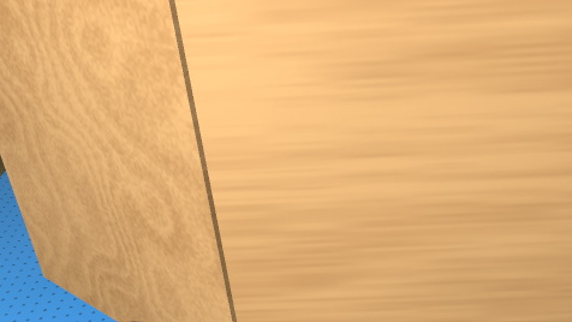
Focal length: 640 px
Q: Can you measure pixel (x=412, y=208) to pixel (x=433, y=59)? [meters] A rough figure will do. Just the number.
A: 0.07
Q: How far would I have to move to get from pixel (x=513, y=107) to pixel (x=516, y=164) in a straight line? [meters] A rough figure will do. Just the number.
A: 0.03
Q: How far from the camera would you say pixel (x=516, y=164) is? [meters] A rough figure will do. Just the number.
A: 0.26
